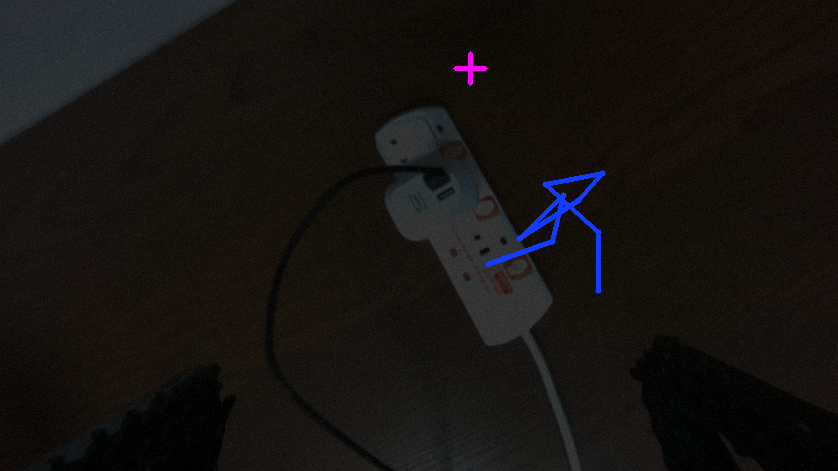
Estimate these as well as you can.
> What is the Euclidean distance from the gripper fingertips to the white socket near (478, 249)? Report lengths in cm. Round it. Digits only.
26
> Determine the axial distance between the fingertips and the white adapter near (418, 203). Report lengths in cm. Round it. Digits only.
23
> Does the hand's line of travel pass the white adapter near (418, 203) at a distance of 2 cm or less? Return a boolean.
false
